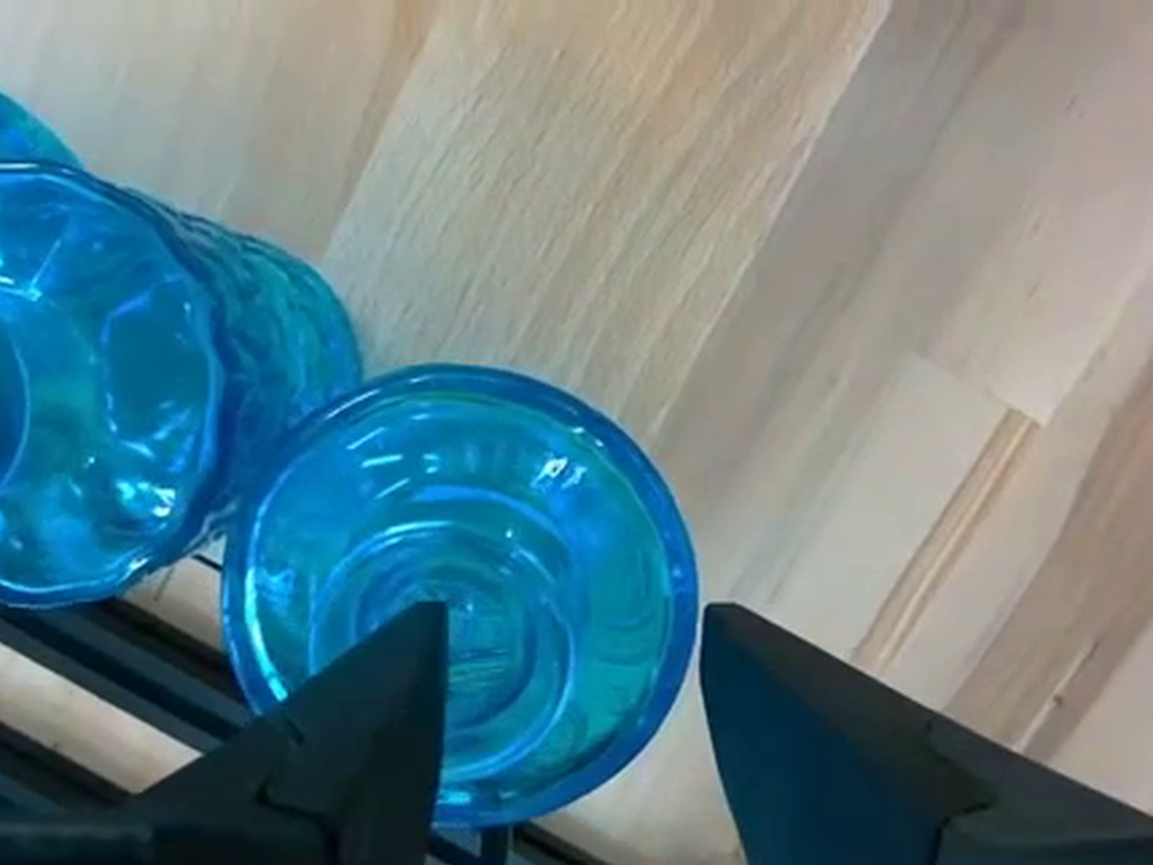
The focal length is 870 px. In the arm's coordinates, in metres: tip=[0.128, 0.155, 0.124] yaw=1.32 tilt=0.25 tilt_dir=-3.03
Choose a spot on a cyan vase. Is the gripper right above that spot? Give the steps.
Cyan vase: at (460, 586)
Going straight down, the gripper lands at: (588, 631)
Offset right in the picture ~ -0.017 m
Offset up in the picture ~ 0.006 m
Picture right, in the arm's axes = (cos(yaw), sin(yaw)) = (cos(1.32), sin(1.32)) = (0.248, 0.969)
Picture up, in the arm's axes = (-sin(yaw), cos(yaw)) = (-0.969, 0.248)
Move = offset right * picture right + offset up * picture up = -0.017 * (0.248, 0.969) + 0.006 * (-0.969, 0.248) = (-0.010, -0.015) m
Goal = tip + move = (0.128, 0.155) + (-0.010, -0.015) = (0.118, 0.140) m
Distance to move = sqrt((-0.010)**2 + (-0.015)**2) = 0.018 m
Lined up (within 0.02 m)? 0.018 < 0.02, so yes
